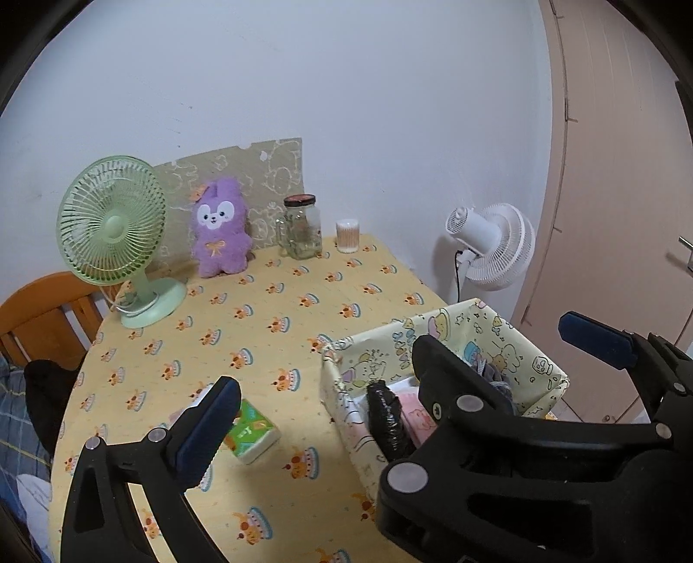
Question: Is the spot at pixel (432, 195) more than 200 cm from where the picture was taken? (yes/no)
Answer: No.

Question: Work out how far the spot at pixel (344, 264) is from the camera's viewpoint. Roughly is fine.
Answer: 58 cm.

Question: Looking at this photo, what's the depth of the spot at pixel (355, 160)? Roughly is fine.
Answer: 63 cm.

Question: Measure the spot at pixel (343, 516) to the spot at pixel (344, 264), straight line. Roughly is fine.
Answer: 48 cm.

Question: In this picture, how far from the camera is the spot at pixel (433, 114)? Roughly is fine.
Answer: 61 cm.

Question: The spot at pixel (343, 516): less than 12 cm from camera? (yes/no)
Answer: No.

